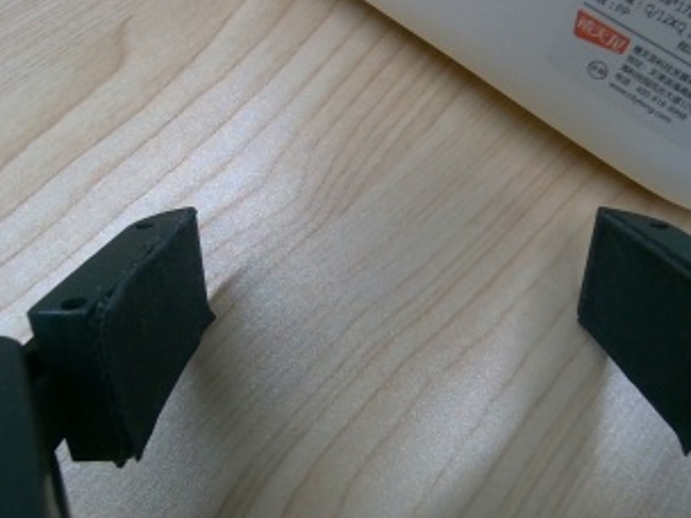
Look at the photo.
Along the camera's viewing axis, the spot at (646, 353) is 8 cm out.
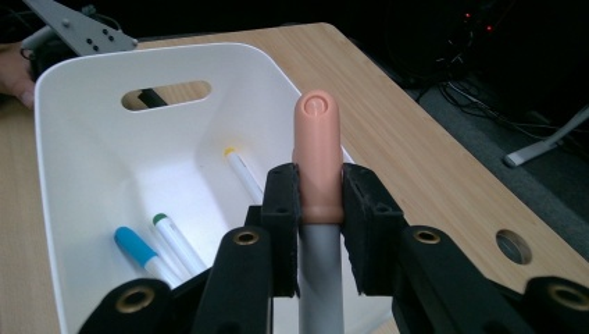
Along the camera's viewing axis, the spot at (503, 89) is 165 cm out.
